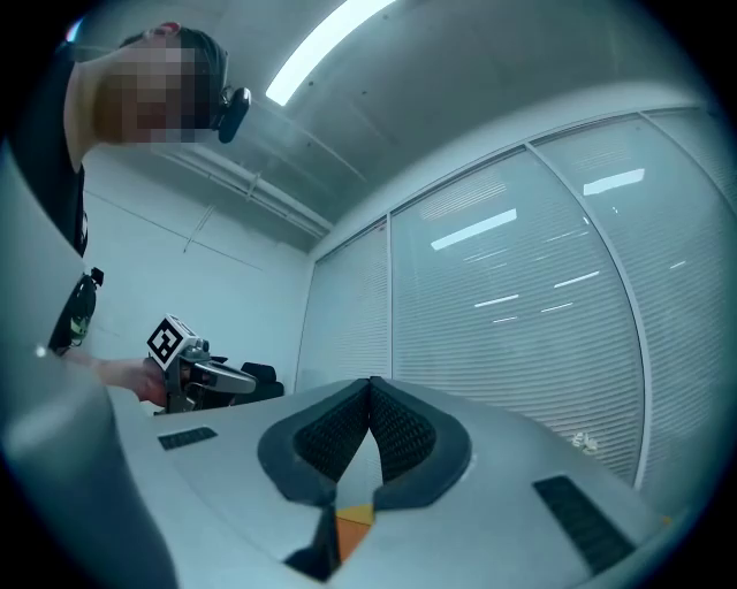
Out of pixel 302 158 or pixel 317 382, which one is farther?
pixel 302 158

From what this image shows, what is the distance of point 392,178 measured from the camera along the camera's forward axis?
1474 millimetres

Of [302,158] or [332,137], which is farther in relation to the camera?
[302,158]

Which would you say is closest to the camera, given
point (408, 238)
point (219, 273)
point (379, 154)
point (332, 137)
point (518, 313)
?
point (518, 313)

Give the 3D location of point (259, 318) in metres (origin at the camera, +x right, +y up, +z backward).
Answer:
(-1.108, -0.256, -1.593)

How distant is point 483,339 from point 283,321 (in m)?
1.789

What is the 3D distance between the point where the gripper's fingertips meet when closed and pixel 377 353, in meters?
0.938

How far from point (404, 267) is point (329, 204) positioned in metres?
1.836

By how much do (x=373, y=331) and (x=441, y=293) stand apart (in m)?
0.471

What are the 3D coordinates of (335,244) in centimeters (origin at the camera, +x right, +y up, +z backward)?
(-34.1, 50.2, -174.4)

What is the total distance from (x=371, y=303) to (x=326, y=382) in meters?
0.691

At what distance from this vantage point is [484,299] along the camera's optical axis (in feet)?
2.208

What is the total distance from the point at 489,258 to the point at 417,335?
51.2cm

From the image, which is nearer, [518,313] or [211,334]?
[518,313]

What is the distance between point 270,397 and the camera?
1.378 m

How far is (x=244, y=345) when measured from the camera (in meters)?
1.424

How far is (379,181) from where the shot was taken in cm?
161.4

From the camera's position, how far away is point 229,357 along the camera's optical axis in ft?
4.262

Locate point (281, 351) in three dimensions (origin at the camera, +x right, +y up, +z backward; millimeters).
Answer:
(-907, -610, -1653)

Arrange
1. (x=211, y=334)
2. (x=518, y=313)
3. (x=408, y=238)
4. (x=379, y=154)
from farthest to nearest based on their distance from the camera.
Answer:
(x=379, y=154) > (x=211, y=334) > (x=408, y=238) > (x=518, y=313)

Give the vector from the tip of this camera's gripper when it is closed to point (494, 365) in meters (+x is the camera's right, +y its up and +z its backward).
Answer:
(0.496, -0.228, -0.455)

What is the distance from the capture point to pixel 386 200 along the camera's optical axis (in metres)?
1.411

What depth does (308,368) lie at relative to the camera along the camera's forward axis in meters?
1.421

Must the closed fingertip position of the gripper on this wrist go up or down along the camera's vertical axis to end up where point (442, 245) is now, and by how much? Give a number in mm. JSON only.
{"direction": "up", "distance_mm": 318}

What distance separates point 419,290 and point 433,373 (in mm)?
432

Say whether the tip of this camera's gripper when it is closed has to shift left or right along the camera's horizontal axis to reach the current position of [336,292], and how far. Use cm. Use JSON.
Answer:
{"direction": "left", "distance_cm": 26.7}

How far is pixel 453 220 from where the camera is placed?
90.8 centimetres
